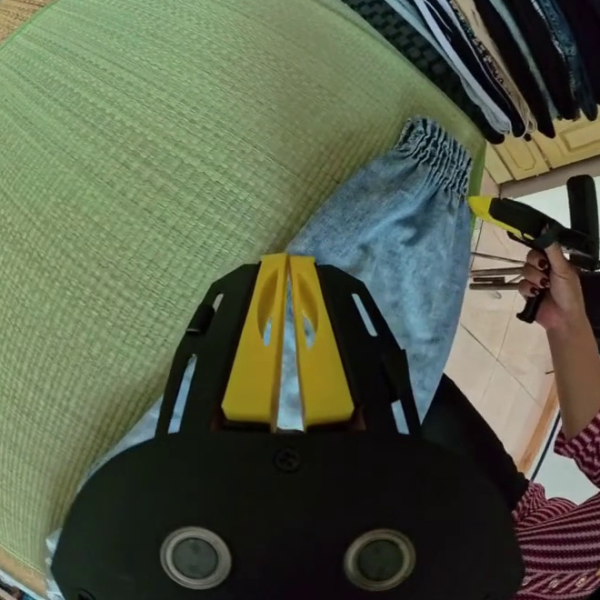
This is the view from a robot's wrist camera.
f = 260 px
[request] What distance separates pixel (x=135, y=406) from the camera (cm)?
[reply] Roughly 19.1 centimeters from the viewpoint.
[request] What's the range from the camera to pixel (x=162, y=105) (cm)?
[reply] The camera is 17.4 centimeters from pixel (x=162, y=105).
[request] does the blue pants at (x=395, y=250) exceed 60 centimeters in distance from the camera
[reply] no
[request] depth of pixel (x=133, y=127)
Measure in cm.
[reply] Somewhere near 16.8 centimeters.
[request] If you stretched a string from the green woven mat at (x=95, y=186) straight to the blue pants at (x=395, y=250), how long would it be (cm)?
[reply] Just about 29.0 centimeters.
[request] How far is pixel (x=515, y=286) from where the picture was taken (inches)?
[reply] Pixel (x=515, y=286) sits about 33.7 inches away.
